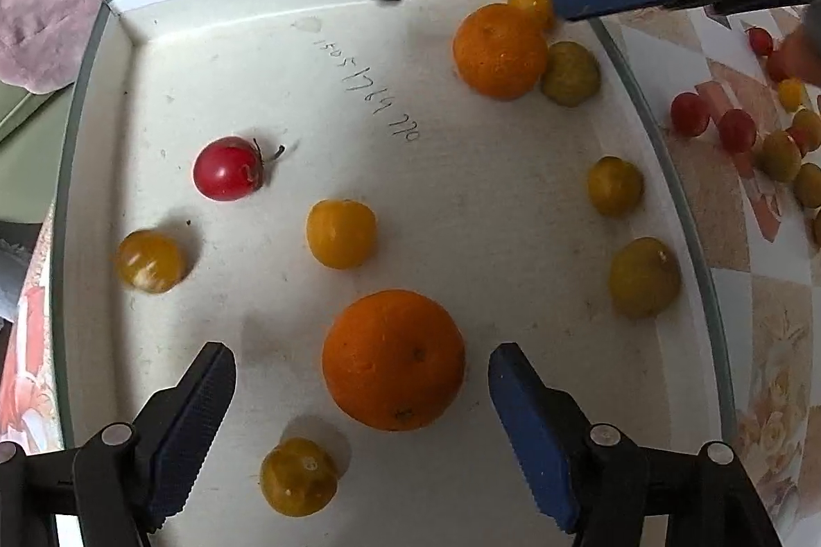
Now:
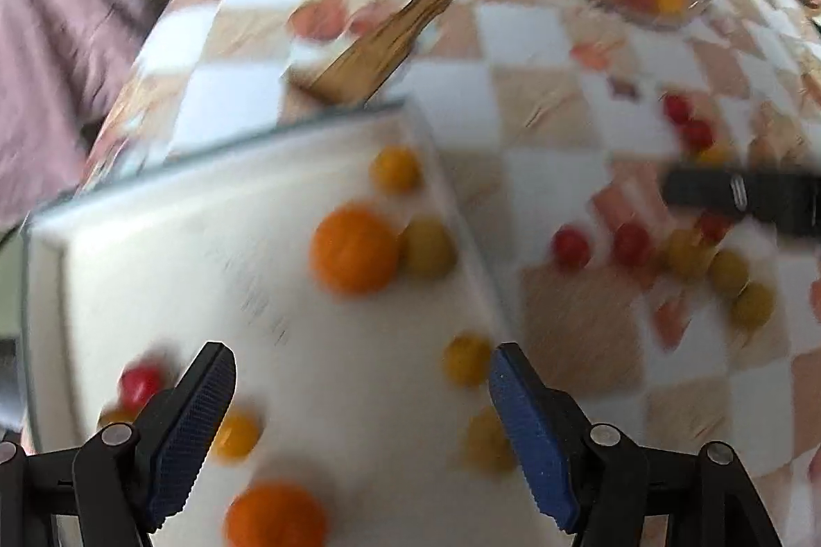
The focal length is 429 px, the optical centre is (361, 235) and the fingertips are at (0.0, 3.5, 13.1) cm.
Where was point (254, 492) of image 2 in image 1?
[380, 293]
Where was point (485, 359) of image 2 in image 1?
[635, 189]
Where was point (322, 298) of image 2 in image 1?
[459, 100]
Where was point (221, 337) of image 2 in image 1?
[337, 129]
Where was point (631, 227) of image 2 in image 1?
[738, 113]
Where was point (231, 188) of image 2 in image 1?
out of view
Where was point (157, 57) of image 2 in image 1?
out of view
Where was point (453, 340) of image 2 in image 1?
[600, 162]
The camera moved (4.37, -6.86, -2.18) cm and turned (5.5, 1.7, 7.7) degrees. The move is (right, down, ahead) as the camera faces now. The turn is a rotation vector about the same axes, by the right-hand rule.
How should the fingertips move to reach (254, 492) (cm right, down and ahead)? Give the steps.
Same point in image 1: (380, 293)
Lens distortion: too large to triangulate
Depth by eye ≈ 13.4 cm
Right of the camera ≈ -3.9 cm
Down from the camera ≈ 9.5 cm
Offset = (right, down, depth) − fingertips = (-3.9, 9.5, 13.4) − (0.0, 3.5, 13.1) = (-3.9, 6.0, 0.3) cm
If I closed now, would that point be between the fingertips? no
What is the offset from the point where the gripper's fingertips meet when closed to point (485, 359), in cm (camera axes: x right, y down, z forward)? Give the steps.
Same point in image 1: (635, 189)
Lens distortion: too large to triangulate
Depth by eye ≈ 16.0 cm
Right of the camera ≈ 4.9 cm
Down from the camera ≈ 4.9 cm
Offset = (right, down, depth) − fingertips = (4.9, 4.9, 16.0) − (0.0, 3.5, 13.1) = (4.9, 1.4, 2.9) cm
If I closed now, would that point be between the fingertips? no
